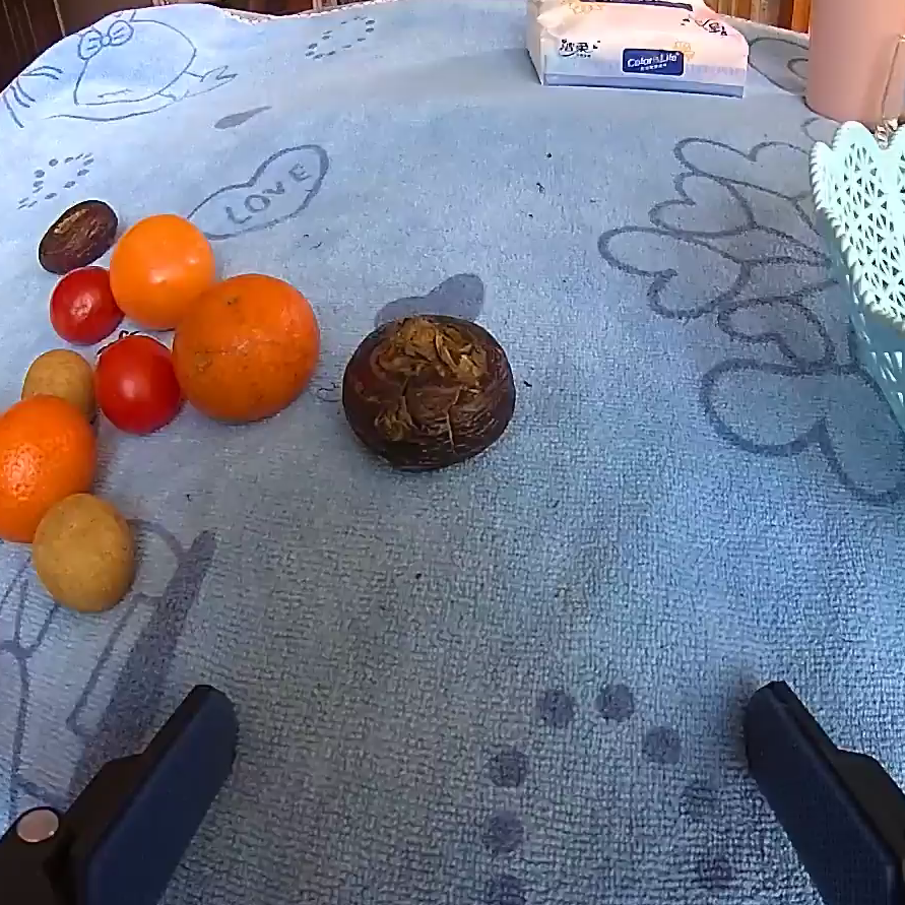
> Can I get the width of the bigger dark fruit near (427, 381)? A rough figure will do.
That'd be about 4 cm.
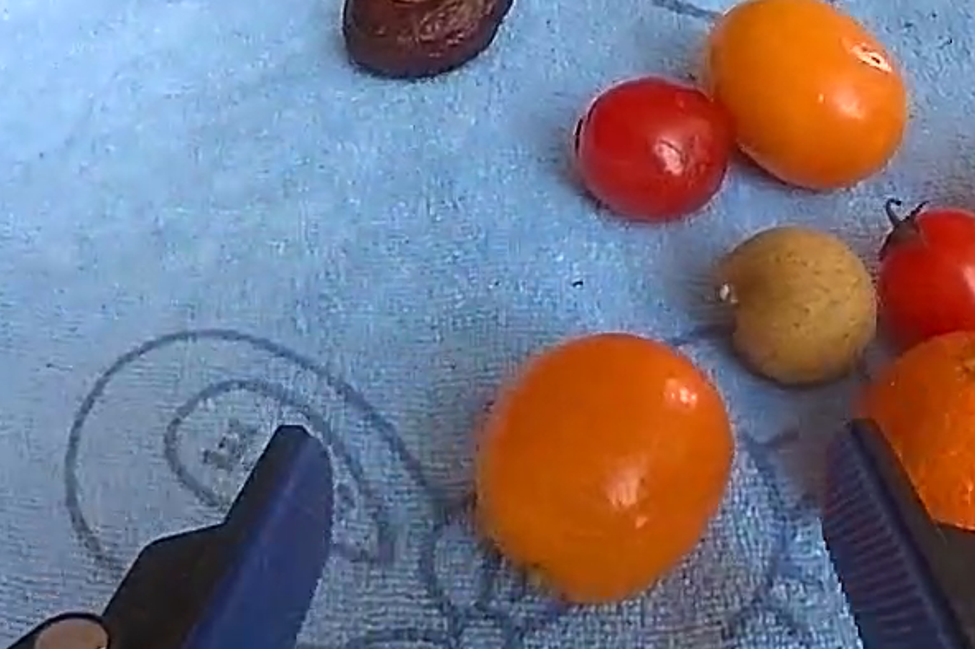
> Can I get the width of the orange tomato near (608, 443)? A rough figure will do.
That'd be about 4 cm.
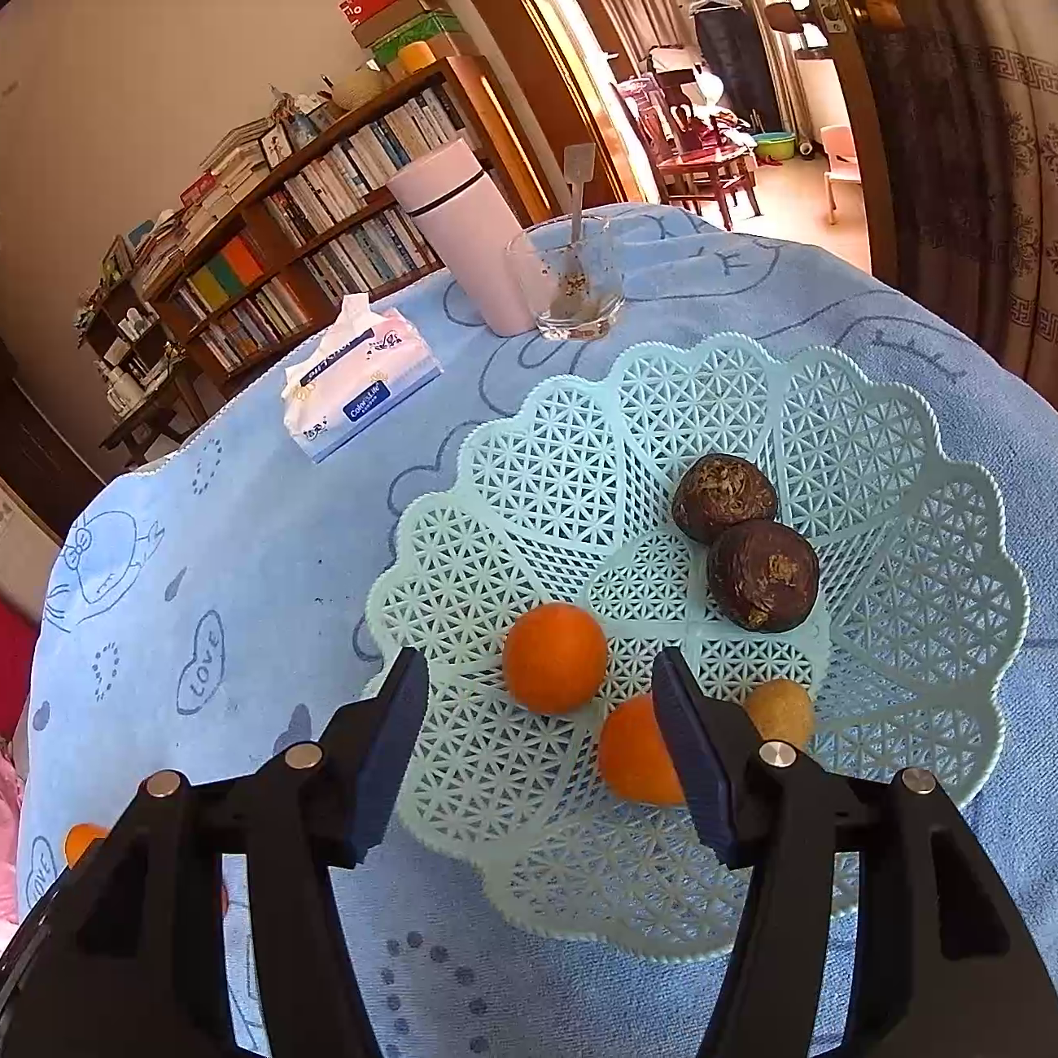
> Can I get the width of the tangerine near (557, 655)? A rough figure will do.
That'd be about 3 cm.
